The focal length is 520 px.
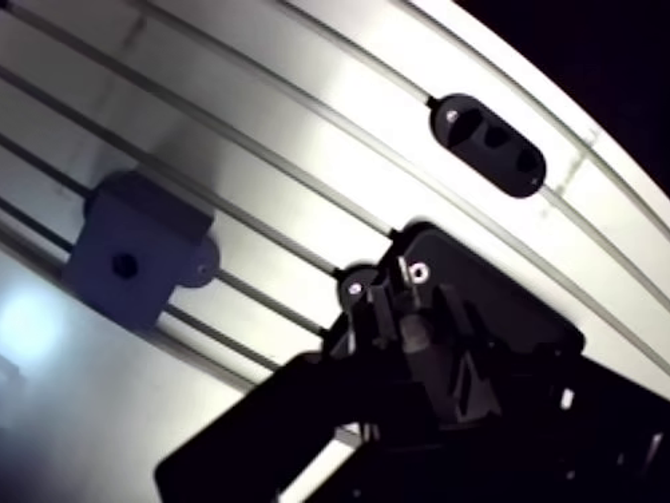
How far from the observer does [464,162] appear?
1.244 feet

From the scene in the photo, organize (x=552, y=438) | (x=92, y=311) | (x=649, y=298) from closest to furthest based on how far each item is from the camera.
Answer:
(x=552, y=438) → (x=92, y=311) → (x=649, y=298)

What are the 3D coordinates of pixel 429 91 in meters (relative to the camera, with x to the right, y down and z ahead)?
(0.070, -0.118, 0.361)

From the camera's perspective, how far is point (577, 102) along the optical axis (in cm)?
37.2

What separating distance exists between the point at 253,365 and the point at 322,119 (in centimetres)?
21.2

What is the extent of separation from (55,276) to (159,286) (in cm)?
13.2

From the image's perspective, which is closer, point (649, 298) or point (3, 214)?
point (3, 214)

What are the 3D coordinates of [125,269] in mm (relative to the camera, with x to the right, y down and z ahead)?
(-140, 12, 324)

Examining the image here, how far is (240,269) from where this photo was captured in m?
0.40

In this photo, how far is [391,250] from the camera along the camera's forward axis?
15.60 inches

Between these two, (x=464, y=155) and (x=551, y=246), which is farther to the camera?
(x=551, y=246)

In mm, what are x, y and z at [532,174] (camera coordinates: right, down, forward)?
(152, -59, 372)

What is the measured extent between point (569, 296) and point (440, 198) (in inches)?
6.09

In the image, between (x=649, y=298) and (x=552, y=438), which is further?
(x=649, y=298)

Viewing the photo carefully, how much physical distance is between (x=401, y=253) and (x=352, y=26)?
17.2cm

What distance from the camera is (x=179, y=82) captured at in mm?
347

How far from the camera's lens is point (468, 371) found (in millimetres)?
132

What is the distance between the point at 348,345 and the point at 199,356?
12.6cm

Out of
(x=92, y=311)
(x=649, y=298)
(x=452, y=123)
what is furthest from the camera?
(x=649, y=298)

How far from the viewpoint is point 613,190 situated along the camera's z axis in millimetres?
393

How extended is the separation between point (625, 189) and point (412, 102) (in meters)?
0.21

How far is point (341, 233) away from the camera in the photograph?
393mm

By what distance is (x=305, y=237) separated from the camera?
0.39 meters
